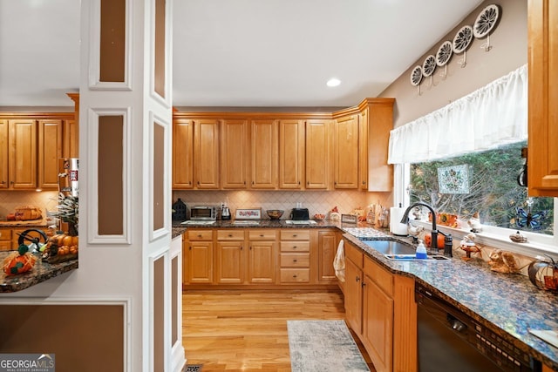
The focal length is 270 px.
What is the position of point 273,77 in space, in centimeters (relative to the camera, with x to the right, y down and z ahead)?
(-7, -129, 315)

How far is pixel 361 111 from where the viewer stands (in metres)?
3.67

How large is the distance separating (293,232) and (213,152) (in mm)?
1674

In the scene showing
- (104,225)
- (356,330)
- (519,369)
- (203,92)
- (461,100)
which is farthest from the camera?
(203,92)

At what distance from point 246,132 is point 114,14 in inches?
104

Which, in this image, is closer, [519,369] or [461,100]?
[519,369]

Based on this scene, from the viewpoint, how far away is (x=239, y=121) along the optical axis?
401cm

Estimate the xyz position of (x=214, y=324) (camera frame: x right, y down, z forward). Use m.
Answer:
(-0.68, 1.47, 2.83)

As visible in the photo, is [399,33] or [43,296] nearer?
[43,296]

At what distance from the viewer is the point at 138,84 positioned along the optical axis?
1.38 metres

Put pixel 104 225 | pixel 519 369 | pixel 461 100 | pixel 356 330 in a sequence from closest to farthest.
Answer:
pixel 519 369 → pixel 104 225 → pixel 461 100 → pixel 356 330

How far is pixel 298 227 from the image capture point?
3.69 meters

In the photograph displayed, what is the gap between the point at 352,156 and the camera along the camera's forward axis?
3.79 metres

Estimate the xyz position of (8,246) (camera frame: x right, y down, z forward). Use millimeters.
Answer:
(-3781, 840, 3713)

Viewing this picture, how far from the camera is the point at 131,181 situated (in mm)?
1376

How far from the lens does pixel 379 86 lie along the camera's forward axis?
3.49m

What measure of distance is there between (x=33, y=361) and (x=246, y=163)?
9.86ft

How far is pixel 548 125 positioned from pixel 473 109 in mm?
937

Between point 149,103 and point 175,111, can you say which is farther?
point 175,111

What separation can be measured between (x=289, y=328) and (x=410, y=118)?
8.55 feet

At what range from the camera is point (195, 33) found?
2.28 m

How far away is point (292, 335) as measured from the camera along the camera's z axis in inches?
102

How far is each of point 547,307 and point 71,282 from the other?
2.24 m
